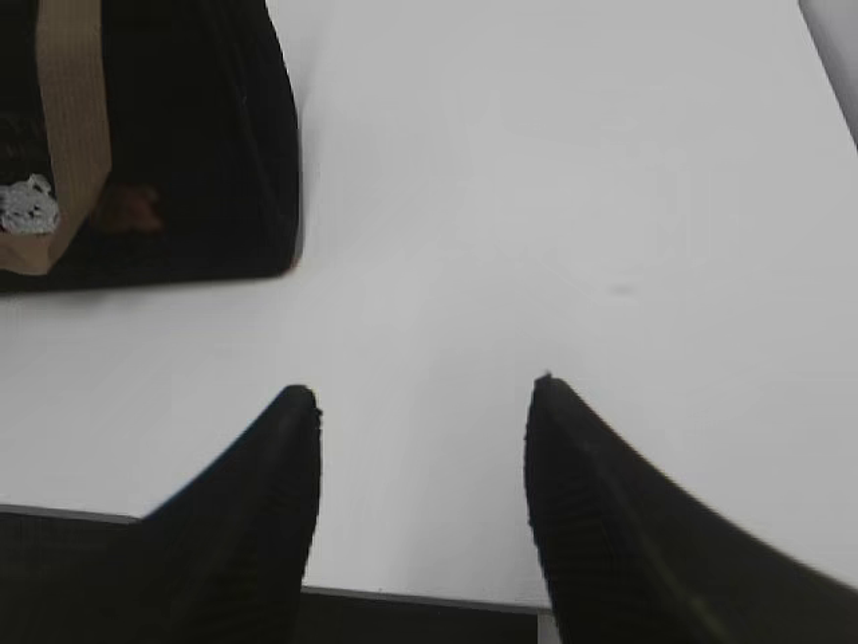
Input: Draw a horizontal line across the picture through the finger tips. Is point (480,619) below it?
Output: yes
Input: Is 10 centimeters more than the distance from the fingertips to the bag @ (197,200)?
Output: no
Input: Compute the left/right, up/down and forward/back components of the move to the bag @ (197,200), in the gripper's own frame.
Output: 11.7 centimeters to the left, then 2.5 centimeters down, then 24.6 centimeters forward
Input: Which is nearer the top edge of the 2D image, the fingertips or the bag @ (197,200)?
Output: the bag @ (197,200)
